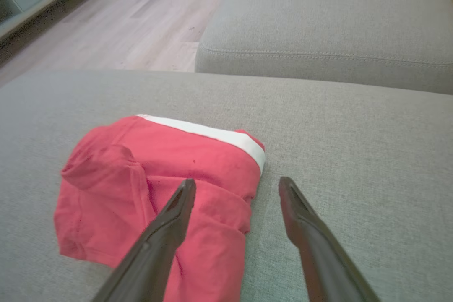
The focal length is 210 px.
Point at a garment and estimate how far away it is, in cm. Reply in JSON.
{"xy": [111, 170], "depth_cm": 14.3}
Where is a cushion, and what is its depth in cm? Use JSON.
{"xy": [385, 151], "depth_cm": 20.7}
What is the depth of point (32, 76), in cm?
42.3
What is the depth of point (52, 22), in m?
1.619
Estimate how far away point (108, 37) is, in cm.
129.8
